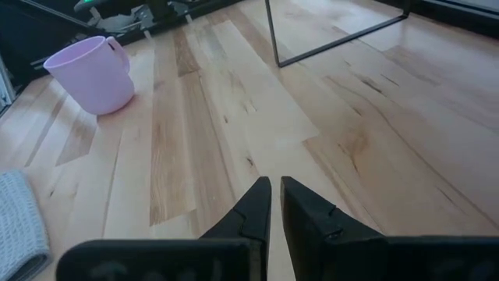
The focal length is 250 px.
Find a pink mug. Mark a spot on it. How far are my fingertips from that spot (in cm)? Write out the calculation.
Where the fingertips would meet: pixel (274, 185), depth ~ 10.9 cm
Pink mug: pixel (89, 66), depth ~ 33.0 cm
Forward = object depth - fingertip depth = 33.0 - 10.9 = 22.1 cm
Right of the fingertips ~ -22.3 cm
Down from the fingertips ~ -11.7 cm
Straight-line distance = sqrt(forward**2 + right**2 + down**2) = sqrt(22.1**2 + (-22.3)**2 + (-11.7)**2) = 33.5 cm
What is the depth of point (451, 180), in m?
0.179
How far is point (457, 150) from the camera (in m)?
0.194
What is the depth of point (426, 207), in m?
0.170
